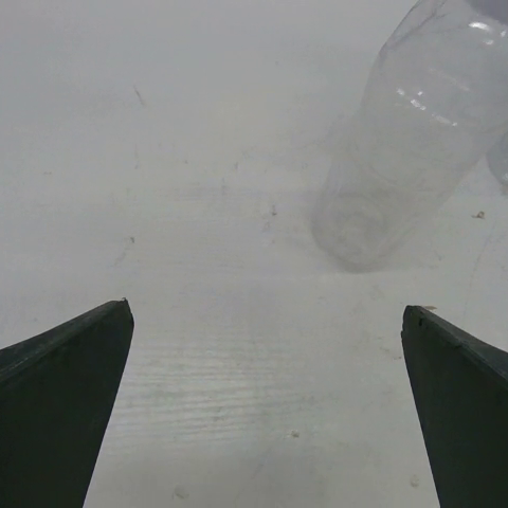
Which direction must the plain bottle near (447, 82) be moved, horizontally, to be centred in the photograph?
[A] left
[B] right
=> [A]
Picture the gripper moving 4 cm forward the way it points: would its fingertips end up past the plain bottle?
[A] Yes
[B] No
=> [B]
